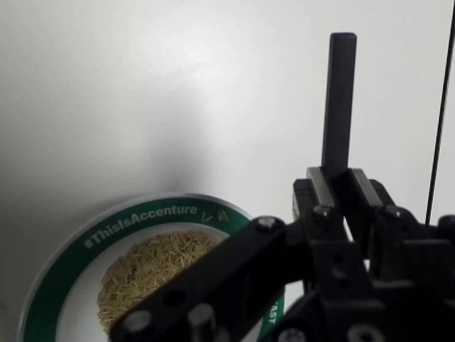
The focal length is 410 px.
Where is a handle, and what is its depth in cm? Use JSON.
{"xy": [339, 101], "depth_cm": 16.3}
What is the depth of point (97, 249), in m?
0.24
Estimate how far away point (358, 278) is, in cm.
9.2
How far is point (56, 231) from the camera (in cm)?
27.2
